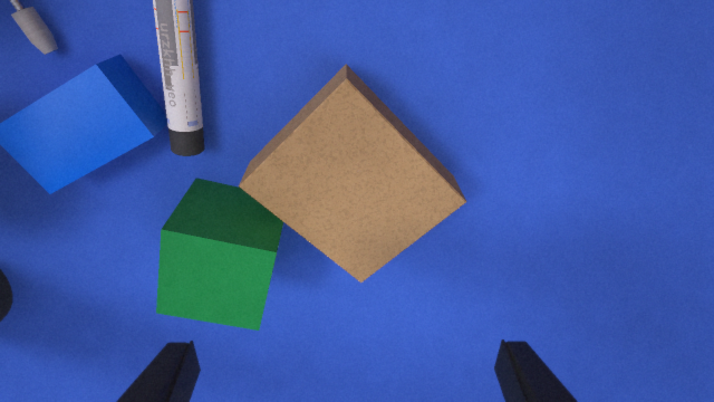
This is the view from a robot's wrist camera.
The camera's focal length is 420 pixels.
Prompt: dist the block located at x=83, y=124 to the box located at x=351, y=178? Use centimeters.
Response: approximately 13.9cm

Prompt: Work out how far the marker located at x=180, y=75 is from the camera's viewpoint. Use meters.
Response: approximately 0.212m

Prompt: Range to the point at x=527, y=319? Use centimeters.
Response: approximately 32.6cm

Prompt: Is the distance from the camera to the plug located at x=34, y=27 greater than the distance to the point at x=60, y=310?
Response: no

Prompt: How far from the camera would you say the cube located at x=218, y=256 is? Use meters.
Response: approximately 0.218m

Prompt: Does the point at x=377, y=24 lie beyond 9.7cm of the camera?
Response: yes

